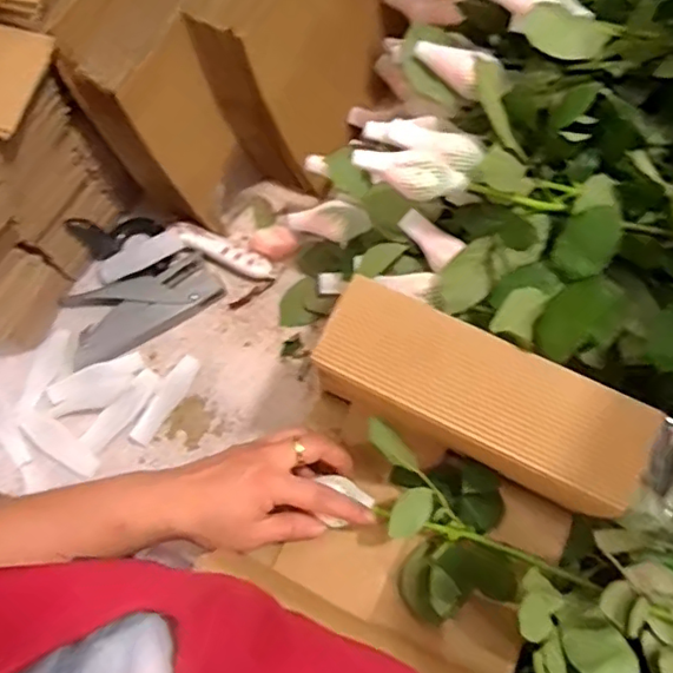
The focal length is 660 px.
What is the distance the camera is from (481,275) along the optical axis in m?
0.477

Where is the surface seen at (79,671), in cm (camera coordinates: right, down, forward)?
(-8.7, 11.3, 22.2)

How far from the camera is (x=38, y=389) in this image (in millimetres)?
603

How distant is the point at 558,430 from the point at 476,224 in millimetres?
165

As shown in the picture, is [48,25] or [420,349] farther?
[48,25]

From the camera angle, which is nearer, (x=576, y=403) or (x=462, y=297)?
(x=576, y=403)

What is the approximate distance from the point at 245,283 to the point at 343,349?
9.91 inches

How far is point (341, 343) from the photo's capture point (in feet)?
1.362

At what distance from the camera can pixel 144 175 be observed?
60.3 cm

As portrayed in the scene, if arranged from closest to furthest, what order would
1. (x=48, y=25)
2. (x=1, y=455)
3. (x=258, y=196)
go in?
(x=48, y=25) < (x=1, y=455) < (x=258, y=196)

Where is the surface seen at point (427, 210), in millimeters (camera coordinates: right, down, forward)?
(70, -98, 509)

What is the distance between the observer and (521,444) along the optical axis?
0.410 meters

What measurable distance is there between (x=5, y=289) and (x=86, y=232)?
0.299 ft

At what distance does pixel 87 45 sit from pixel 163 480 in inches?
12.17

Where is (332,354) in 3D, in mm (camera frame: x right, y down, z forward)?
(-2, 11, 416)

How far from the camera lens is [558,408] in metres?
0.410

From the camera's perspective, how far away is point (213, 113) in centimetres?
52.6

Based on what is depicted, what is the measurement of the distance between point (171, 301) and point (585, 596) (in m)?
0.426

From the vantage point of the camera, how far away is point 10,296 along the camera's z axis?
0.558 meters

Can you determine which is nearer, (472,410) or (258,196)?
(472,410)

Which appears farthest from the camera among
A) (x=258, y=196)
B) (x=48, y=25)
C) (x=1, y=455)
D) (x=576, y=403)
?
(x=258, y=196)

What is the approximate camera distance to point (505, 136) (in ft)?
1.498

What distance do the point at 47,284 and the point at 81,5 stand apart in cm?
24.7
